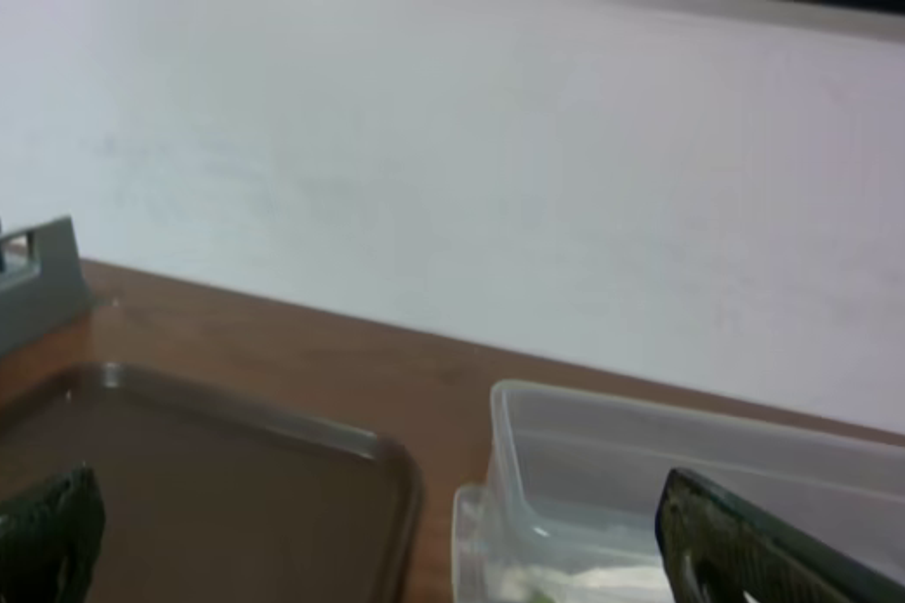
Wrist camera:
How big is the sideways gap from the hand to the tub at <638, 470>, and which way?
17.2 cm to the right

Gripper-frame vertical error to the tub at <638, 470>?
17.5 cm down

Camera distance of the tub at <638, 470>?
36.5 cm

